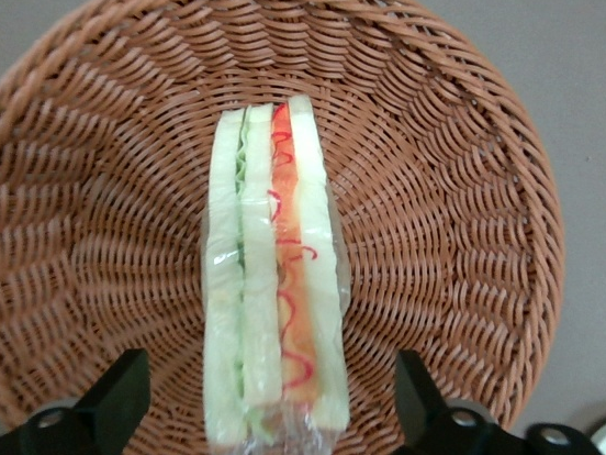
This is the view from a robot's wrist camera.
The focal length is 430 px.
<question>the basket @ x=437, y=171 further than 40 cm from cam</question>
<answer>no</answer>
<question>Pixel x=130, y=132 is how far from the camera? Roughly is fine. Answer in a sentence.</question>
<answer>I'd say 23 cm.</answer>
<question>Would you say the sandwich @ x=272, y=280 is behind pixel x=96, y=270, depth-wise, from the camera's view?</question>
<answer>no</answer>
